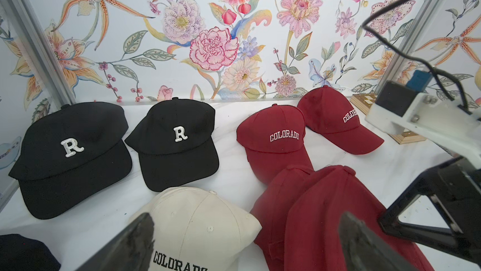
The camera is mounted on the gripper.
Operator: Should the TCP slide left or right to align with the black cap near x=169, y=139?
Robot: left
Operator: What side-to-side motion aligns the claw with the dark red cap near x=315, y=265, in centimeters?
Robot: 7.2 cm right
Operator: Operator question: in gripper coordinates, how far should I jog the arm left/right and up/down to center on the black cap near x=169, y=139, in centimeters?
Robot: 17.2 cm left, 14.5 cm down
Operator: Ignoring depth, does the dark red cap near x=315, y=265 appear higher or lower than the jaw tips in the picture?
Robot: lower
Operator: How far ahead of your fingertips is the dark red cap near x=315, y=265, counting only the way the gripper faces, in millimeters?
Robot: 48 mm
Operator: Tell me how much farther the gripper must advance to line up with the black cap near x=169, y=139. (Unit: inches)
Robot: 11.6 in
